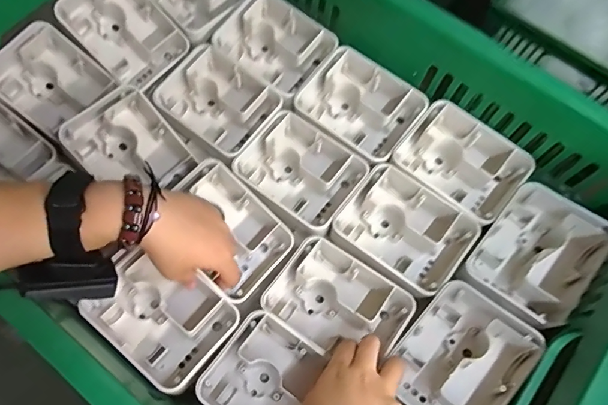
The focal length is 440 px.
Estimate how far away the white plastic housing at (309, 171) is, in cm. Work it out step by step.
Edges: (254, 135), (344, 202)
Actual span: about 12.8 cm
Span in pixels = sqrt((344 - 254)^2 + (202 - 135)^2) = 112 px
Distance from the camera = focal length * actual span / span in pixels = 440 * 12.8 / 112 = 50.3 cm
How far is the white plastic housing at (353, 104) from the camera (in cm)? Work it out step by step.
Edges: (316, 71), (405, 132)
Actual span: about 12.9 cm
Span in pixels = sqrt((405 - 316)^2 + (132 - 71)^2) = 108 px
Distance from the camera = focal length * actual span / span in pixels = 440 * 12.9 / 108 = 52.6 cm
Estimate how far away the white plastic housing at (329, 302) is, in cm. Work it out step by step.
Edges: (283, 270), (395, 342)
Actual span: about 13.4 cm
Span in pixels = sqrt((395 - 283)^2 + (342 - 270)^2) = 133 px
Distance from the camera = focal length * actual span / span in pixels = 440 * 13.4 / 133 = 44.3 cm
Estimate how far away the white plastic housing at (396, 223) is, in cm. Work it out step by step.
Edges: (351, 196), (457, 268)
Actual span: about 13.8 cm
Span in pixels = sqrt((457 - 351)^2 + (268 - 196)^2) = 128 px
Distance from the camera = focal length * actual span / span in pixels = 440 * 13.8 / 128 = 47.4 cm
